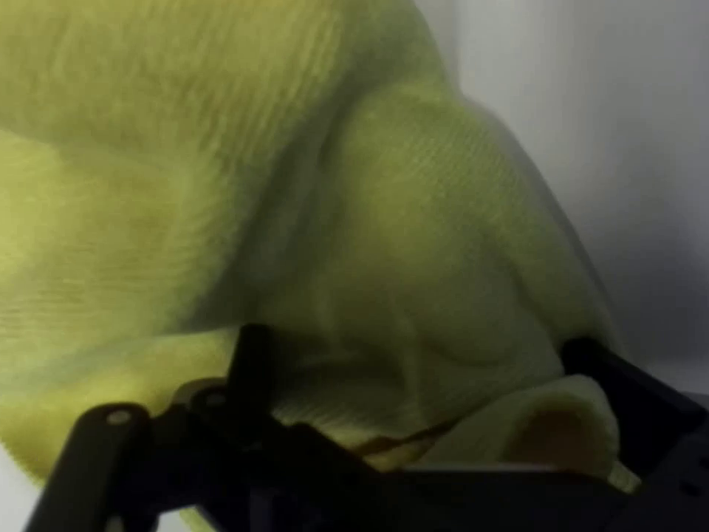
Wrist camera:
closer to viewer the surface at (409, 452) vs the surface at (253, 165) = surface at (253, 165)
line length the surface at (424, 439) to the surface at (253, 165) (cm) = 8.5
nearest pick (the surface at (424, 439), the surface at (253, 165)) = surface at (253, 165)
